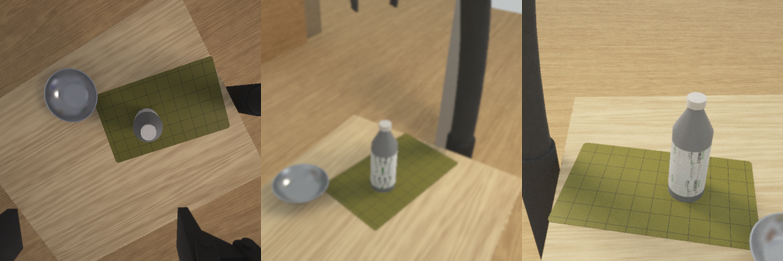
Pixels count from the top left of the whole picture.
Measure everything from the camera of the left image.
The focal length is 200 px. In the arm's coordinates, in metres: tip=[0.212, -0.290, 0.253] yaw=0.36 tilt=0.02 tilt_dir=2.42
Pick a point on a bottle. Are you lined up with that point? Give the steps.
Bottle: at (147, 129)
Spot straight below the gripper: (133, 125)
Error right in the picture ≈ 0.031 m
Error up in the picture ≈ 0.001 m
Picture right, in the arm's axes = (cos(yaw), sin(yaw)) = (cos(0.36), sin(0.36)) = (0.936, 0.352)
Picture up, in the arm's axes = (-sin(yaw), cos(yaw)) = (-0.352, 0.936)
Move = error right × picture right + error up × picture up = 0.031 × (0.936, 0.352) + 0.001 × (-0.352, 0.936) = (0.029, 0.012) m
Target = tip + move = (0.212, -0.290) + (0.029, 0.012) = (0.241, -0.278) m
Length of the move = √(0.029² + 0.012²) = 0.031 m
Lined up (within 0.02 m)? 0.031 ≥ 0.02, so no
